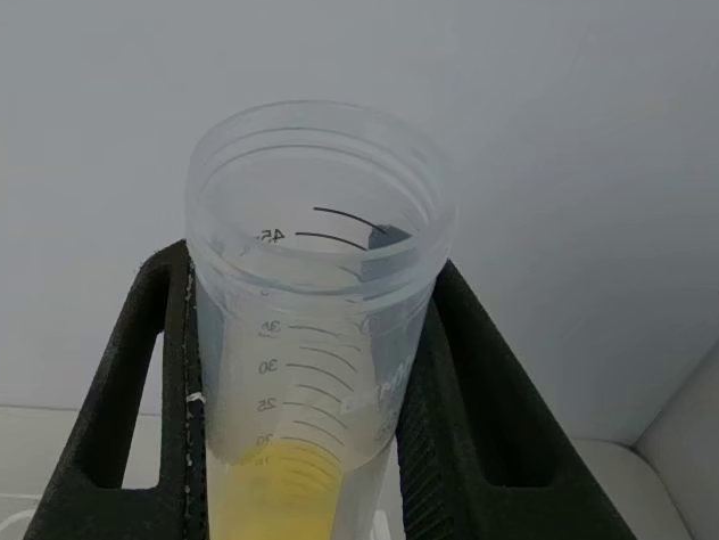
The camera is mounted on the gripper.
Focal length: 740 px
Question: In this photo, does pixel column 97, row 54 lie less than 0.14 m from the point the shot was taken from?
Answer: no

Question: Which one is farther, camera-wise: pixel column 168, row 226 or pixel column 662, row 287?
Answer: pixel column 662, row 287

Question: What's the camera's distance to pixel column 624, row 154?
Answer: approximately 0.330 m

Question: What is the distance between the camera and pixel column 358, row 319?
Answer: approximately 0.082 m

